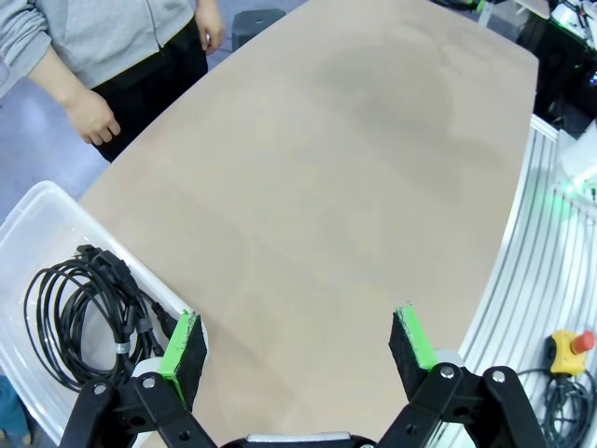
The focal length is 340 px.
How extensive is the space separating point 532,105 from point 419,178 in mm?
394

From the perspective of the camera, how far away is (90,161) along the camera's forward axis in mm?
1653

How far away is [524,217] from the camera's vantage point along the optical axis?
24.84 inches

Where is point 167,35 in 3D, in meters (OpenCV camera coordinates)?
(-0.292, -0.433, 0.628)

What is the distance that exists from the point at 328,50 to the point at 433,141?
11.45 inches

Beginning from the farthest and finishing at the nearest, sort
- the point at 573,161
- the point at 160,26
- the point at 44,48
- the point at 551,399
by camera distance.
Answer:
1. the point at 573,161
2. the point at 160,26
3. the point at 551,399
4. the point at 44,48

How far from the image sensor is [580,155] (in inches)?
24.28

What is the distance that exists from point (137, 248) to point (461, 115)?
594mm

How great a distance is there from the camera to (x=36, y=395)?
0.839ft

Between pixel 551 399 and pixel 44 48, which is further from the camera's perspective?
pixel 551 399

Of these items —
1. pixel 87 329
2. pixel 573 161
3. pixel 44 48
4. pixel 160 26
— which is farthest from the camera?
pixel 573 161

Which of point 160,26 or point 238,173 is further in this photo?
point 160,26

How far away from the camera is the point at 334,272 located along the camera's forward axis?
429mm

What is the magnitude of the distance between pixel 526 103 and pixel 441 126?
0.269 meters

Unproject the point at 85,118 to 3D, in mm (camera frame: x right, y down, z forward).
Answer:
(-404, -212, 527)

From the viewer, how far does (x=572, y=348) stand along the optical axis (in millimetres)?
445

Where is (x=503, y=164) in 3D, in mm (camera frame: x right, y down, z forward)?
(359, -114, 508)

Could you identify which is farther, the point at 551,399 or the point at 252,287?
the point at 551,399

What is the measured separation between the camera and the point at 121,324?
30.9cm

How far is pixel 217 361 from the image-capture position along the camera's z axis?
0.380 metres

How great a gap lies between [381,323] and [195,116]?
44.6 cm

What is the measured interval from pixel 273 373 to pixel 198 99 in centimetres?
47.4

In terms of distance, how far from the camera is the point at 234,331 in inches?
15.62
